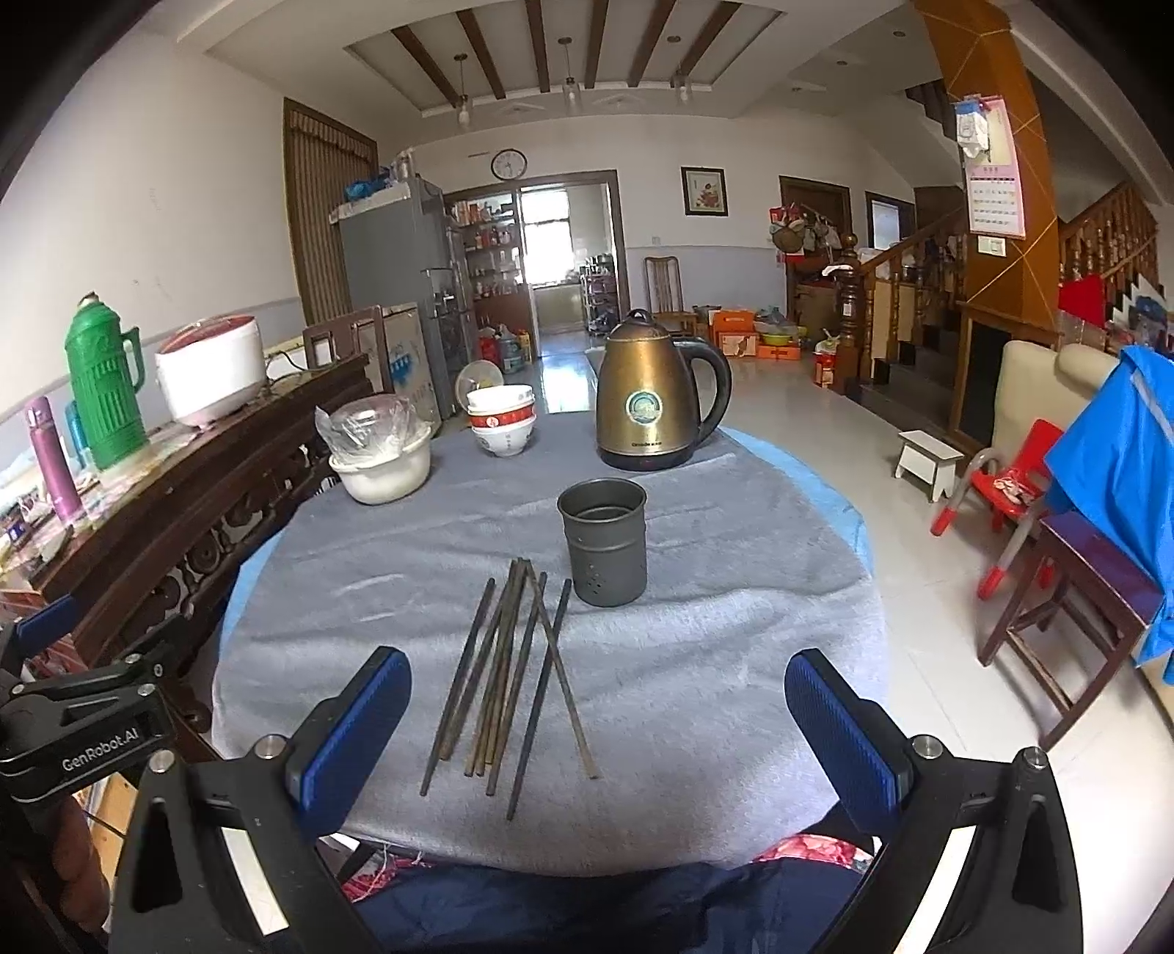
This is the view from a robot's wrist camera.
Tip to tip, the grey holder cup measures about 125 mm.
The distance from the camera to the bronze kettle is 624 mm.
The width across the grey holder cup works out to 71 mm.
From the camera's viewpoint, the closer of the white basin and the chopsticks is the chopsticks.
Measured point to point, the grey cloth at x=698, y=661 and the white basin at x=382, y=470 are 532 mm apart.
